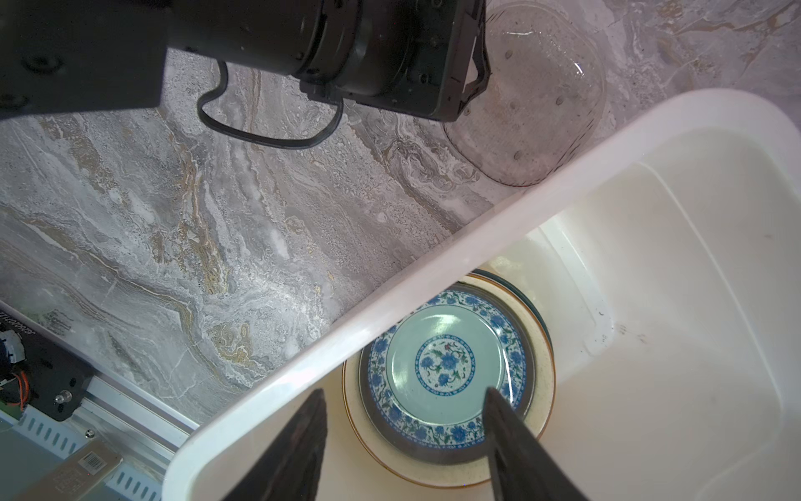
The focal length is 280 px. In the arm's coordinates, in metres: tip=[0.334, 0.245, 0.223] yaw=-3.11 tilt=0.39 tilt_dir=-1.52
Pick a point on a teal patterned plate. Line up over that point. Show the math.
Teal patterned plate: pixel (447, 362)
Spot straight below the gripper: (404, 281)
Gap right in the picture: about 0.039 m
Gap up in the picture: about -0.058 m
Picture right, in the arm's axes = (cos(yaw), sin(yaw)) = (cos(-3.11), sin(-3.11)) = (-1.000, -0.032)
Picture up, in the arm's axes = (-sin(yaw), cos(yaw)) = (0.032, -1.000)
Move = gap right * picture right + gap up * picture up = 0.039 * (-1.000, -0.032) + (-0.058) * (0.032, -1.000) = (-0.041, 0.057) m
New position = tip + move = (0.334, 0.245) + (-0.041, 0.057) = (0.293, 0.302) m
Distance to move = sqrt((-0.041)^2 + 0.057^2) = 0.070 m
Lined up already (within 0.02 m)? 0.070 >= 0.02, so no
